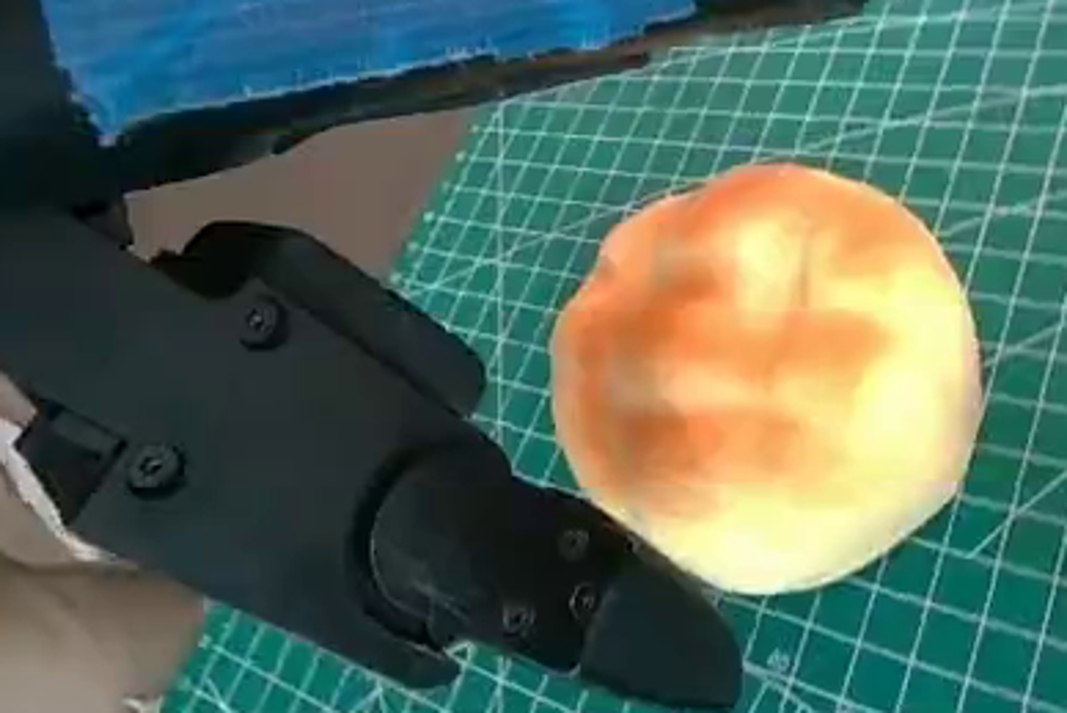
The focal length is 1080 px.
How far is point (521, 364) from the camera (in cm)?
24.9
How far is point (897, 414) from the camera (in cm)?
16.4
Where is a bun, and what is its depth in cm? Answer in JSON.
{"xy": [763, 375], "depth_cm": 16.6}
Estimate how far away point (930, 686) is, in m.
0.17
